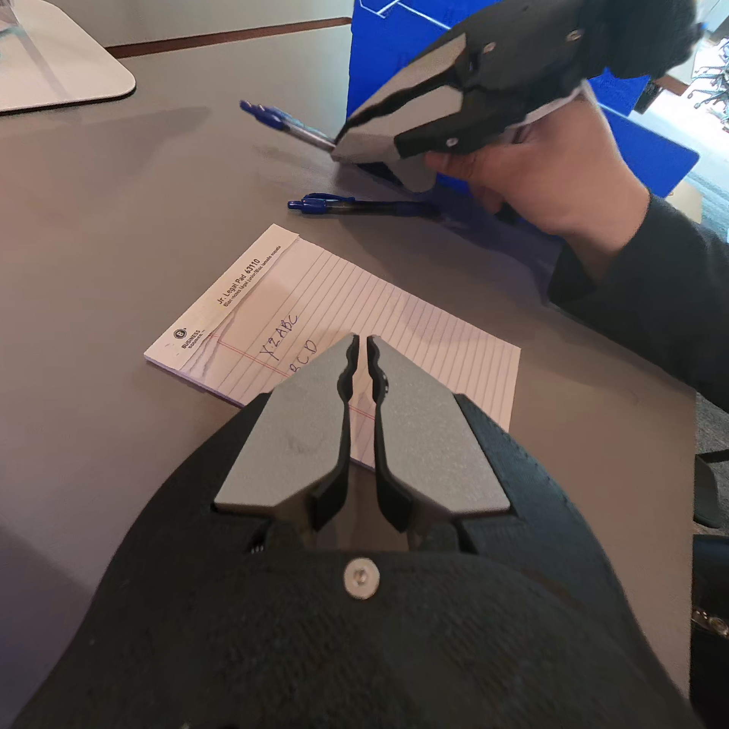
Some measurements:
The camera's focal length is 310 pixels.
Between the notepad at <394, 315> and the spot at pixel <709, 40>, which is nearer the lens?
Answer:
notepad at <394, 315>
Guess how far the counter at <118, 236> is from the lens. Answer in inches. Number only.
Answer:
7.6
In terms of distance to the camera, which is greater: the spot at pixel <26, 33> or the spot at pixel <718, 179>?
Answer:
spot at pixel <718, 179>
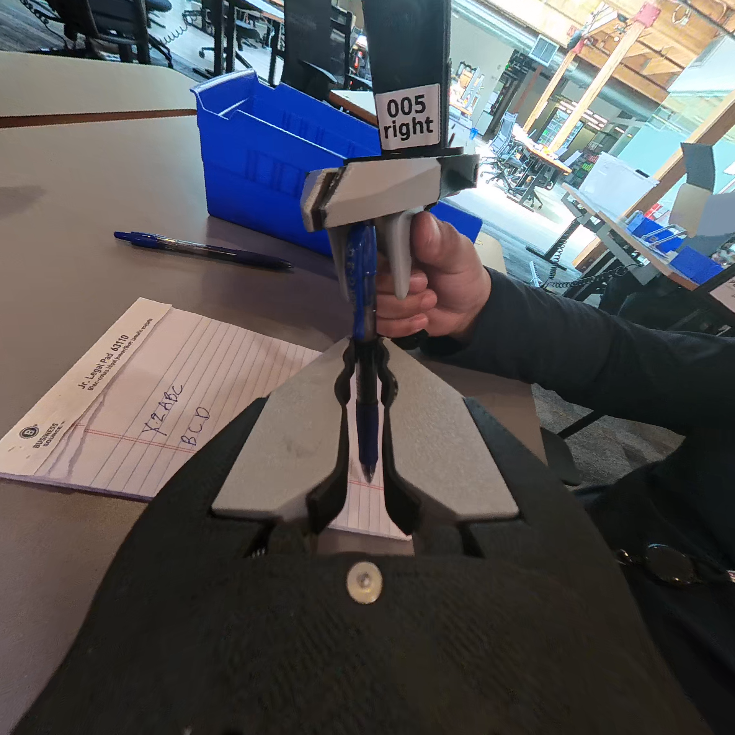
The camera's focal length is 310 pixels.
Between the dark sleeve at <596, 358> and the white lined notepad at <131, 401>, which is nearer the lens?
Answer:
white lined notepad
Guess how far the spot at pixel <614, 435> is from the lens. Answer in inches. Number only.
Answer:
69.6
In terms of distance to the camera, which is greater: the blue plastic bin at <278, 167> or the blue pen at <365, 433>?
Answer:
blue plastic bin
